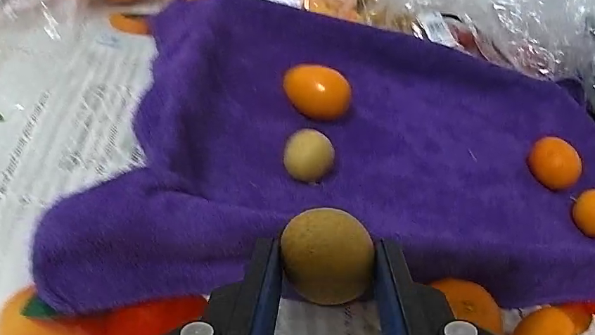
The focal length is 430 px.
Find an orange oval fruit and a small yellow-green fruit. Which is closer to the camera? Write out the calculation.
Orange oval fruit: pixel (319, 91), depth: about 24.8 cm
Small yellow-green fruit: pixel (327, 247), depth: about 11.4 cm
Depths: 11.4 < 24.8
Closer to the camera: small yellow-green fruit
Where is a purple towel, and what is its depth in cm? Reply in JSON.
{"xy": [432, 142], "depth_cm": 28.4}
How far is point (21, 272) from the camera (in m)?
0.128
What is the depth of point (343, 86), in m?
0.253
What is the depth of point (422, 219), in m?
0.222
